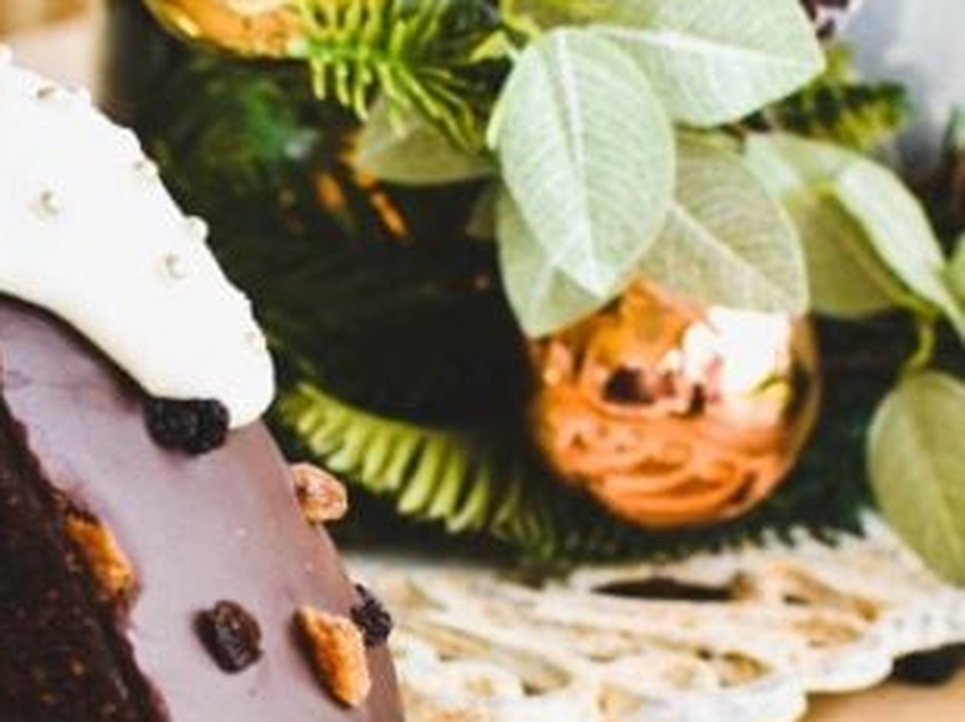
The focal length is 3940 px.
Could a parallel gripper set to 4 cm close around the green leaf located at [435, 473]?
yes
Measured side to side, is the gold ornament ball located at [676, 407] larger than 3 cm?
yes
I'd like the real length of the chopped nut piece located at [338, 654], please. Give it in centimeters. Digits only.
1.7
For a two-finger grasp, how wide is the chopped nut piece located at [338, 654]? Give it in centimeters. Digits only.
0.9
